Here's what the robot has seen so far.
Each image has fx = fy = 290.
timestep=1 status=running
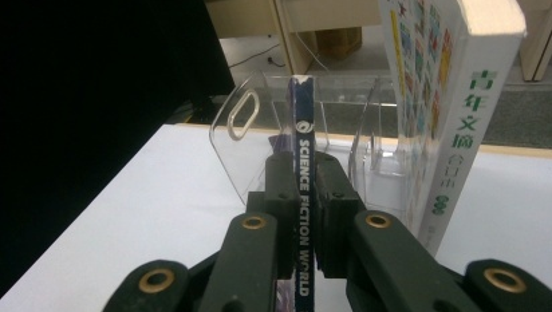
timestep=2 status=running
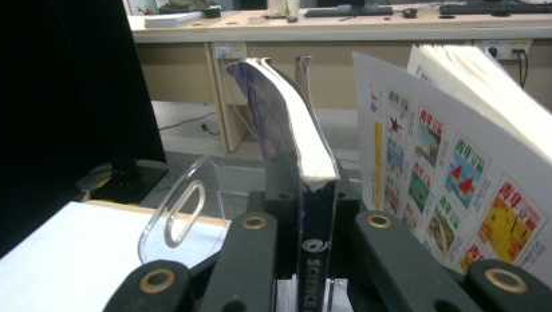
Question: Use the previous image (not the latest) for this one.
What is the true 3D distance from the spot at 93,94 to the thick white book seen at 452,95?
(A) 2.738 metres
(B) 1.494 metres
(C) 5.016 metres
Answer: (B) 1.494 metres

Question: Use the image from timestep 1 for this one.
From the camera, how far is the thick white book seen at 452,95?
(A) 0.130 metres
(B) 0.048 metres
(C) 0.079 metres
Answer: (A) 0.130 metres

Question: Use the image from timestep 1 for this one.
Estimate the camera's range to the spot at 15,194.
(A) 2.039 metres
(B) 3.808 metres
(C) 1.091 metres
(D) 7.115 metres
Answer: (C) 1.091 metres

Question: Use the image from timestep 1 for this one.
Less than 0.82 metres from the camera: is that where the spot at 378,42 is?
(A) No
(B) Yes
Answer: (A) No

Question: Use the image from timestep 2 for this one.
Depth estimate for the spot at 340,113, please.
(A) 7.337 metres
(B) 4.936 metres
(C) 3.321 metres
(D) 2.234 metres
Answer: (D) 2.234 metres

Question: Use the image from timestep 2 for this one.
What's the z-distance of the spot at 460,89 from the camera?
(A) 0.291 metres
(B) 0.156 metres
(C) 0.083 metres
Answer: (B) 0.156 metres

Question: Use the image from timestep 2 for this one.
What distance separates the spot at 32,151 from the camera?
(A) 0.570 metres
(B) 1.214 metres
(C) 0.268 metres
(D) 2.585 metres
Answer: (B) 1.214 metres

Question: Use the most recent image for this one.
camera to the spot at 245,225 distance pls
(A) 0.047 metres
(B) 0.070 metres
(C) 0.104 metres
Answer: (B) 0.070 metres

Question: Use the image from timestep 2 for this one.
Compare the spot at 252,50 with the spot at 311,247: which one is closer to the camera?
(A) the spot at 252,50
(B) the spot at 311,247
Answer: (B) the spot at 311,247

